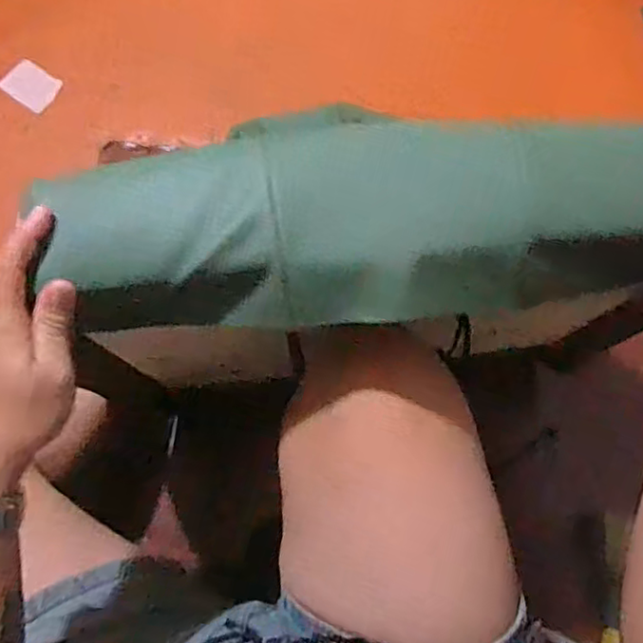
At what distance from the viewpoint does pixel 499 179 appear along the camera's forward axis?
43.8 cm

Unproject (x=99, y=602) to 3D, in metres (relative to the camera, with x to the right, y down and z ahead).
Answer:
(-0.202, 0.255, 0.572)

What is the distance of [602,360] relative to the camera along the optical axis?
2.678 feet

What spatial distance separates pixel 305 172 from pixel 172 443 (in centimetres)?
52.9

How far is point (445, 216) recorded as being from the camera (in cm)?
43.7

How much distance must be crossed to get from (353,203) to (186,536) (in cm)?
56.2

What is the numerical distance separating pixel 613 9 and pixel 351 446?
0.941 meters

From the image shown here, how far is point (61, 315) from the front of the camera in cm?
43.0

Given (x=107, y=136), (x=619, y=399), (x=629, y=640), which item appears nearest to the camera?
(x=629, y=640)

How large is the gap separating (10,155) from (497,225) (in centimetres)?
84.9

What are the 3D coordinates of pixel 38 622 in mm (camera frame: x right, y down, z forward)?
(-245, 261, 546)

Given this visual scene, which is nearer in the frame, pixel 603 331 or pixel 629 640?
pixel 629 640

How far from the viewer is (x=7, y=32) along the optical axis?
1.062m

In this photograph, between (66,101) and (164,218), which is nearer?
(164,218)

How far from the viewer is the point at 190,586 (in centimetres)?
80.1

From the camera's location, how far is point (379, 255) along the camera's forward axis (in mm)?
437

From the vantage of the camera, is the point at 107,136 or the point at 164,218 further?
the point at 107,136

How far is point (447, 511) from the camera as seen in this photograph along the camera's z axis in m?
0.469

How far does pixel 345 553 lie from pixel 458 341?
0.789 feet

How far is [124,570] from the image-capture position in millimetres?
598

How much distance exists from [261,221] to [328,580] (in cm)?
28.4

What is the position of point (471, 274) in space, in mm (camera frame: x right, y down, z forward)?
(104, -32, 445)

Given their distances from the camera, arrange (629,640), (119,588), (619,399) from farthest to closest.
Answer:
1. (619,399)
2. (119,588)
3. (629,640)
